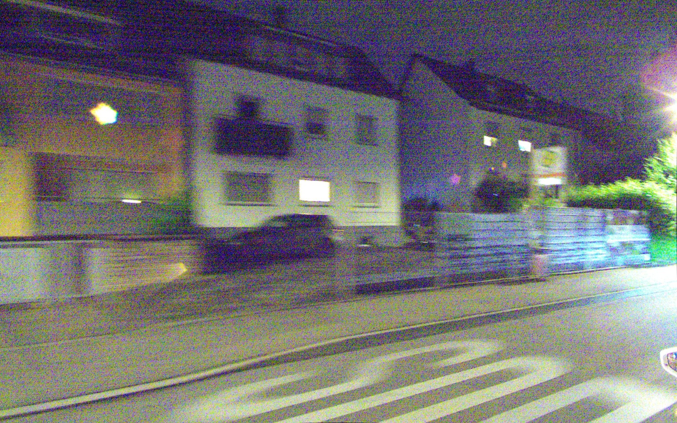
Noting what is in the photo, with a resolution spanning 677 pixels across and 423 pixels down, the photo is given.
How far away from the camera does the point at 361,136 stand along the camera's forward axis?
16.4 m

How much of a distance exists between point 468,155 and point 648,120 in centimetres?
1205

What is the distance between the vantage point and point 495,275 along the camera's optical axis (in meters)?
8.77

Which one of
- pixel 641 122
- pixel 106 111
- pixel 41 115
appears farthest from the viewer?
pixel 641 122

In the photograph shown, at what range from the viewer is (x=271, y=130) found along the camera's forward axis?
13.1 metres

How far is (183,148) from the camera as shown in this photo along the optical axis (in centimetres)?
1266

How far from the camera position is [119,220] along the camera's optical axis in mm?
12125

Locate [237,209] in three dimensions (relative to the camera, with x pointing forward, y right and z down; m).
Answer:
(13.53, -4.05, -0.16)

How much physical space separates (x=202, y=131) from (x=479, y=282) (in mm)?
10716

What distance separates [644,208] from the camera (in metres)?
12.8

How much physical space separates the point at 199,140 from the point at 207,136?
1.06 feet

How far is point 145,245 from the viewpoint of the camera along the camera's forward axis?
25.4 ft

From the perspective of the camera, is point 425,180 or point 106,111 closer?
point 106,111

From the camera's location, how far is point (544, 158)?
8947 millimetres

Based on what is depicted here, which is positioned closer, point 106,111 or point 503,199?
point 106,111

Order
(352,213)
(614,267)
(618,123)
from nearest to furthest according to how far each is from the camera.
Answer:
(614,267) → (352,213) → (618,123)

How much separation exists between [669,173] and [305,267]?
16.7 metres

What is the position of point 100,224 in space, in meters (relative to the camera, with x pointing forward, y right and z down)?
(11.86, -8.23, 0.33)

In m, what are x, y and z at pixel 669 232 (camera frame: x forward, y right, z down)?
(13.56, 12.81, 0.70)

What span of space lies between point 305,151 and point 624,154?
21.9 metres

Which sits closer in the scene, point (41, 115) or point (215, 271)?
point (215, 271)

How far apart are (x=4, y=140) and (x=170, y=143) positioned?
464 cm

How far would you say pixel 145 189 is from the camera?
539 inches
